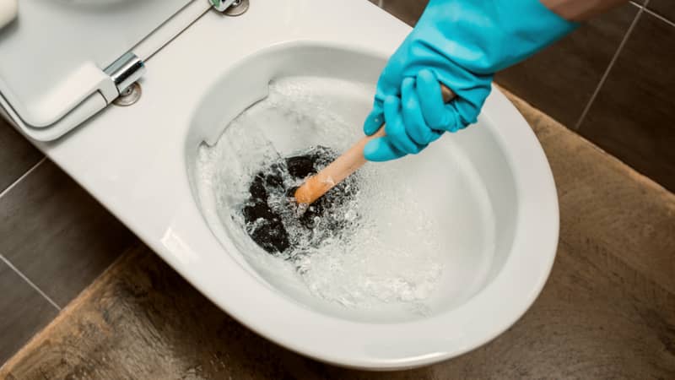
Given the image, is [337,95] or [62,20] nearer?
[62,20]

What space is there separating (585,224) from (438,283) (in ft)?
1.65

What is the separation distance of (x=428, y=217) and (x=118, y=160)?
0.37 metres

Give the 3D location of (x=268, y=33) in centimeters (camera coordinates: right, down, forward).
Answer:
(-8, -19, 80)

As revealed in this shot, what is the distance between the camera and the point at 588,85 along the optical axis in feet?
3.76

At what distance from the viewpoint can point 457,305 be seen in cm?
70

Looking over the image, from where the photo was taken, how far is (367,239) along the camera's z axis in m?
0.81

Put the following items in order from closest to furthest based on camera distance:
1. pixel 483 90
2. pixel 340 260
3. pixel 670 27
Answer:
1. pixel 483 90
2. pixel 340 260
3. pixel 670 27

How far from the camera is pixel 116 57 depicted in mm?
716

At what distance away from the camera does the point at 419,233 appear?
2.67 feet

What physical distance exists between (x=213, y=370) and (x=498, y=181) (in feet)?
1.77

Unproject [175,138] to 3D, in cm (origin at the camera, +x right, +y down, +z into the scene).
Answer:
(-17, -5, 71)

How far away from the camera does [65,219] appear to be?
37.4 inches

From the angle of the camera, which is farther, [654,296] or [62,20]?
[654,296]

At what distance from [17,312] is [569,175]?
0.94 meters

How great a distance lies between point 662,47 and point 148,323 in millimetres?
900

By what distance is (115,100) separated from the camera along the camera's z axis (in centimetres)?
72

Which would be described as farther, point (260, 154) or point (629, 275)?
point (629, 275)

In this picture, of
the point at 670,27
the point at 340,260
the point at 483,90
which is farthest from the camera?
the point at 670,27

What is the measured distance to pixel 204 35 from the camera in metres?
0.78

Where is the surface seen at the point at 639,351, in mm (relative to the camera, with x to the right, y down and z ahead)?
(480, 257, 1066)

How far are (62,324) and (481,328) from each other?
0.72 m

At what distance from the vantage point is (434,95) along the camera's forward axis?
590mm
